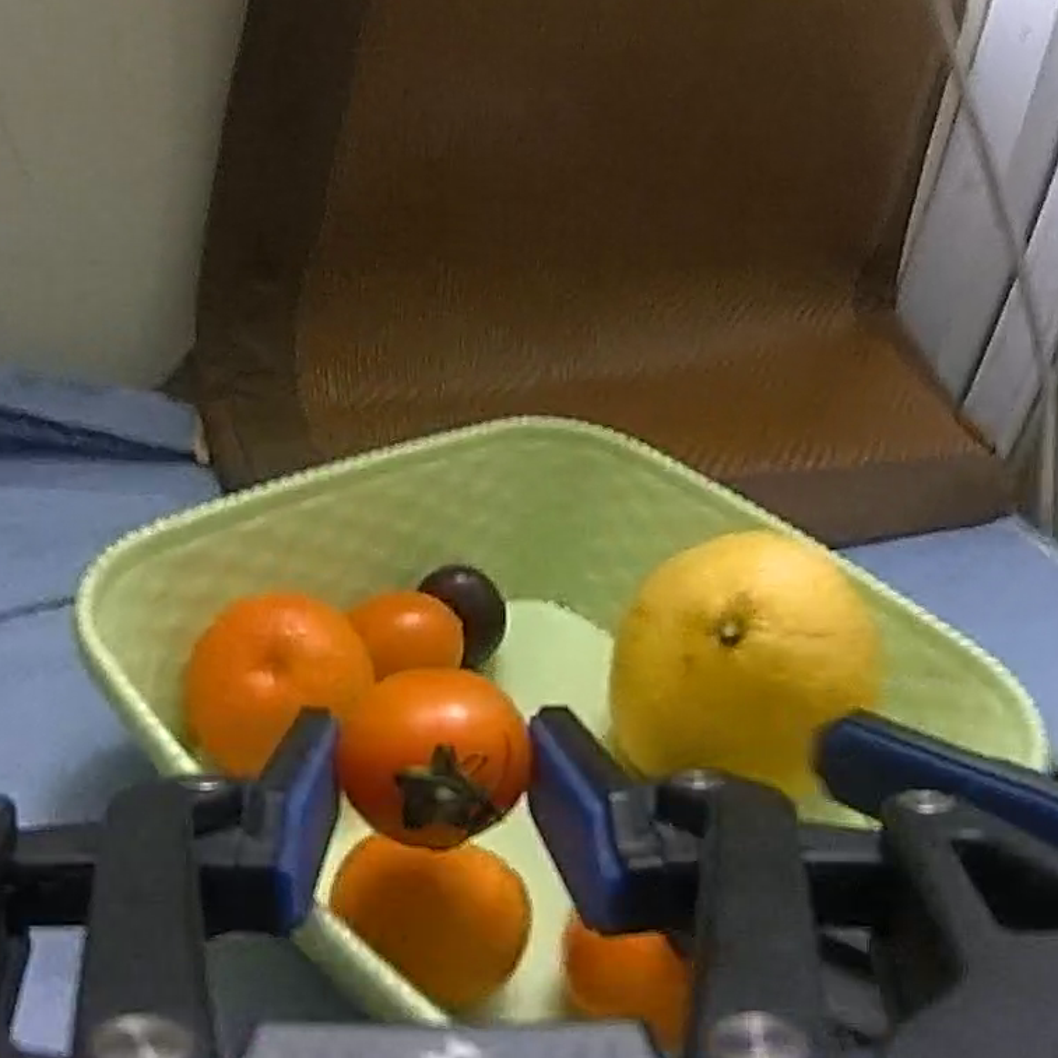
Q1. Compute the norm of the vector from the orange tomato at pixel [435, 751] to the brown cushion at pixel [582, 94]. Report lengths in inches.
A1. The distance is about 11.7 in.

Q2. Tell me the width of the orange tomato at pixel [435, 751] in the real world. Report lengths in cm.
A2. About 2.6 cm.

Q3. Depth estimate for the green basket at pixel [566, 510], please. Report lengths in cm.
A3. I'd say 29.5 cm.

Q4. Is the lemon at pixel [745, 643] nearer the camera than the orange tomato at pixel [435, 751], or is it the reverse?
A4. the orange tomato

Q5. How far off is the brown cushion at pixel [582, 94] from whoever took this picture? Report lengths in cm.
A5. The depth is 36.4 cm.

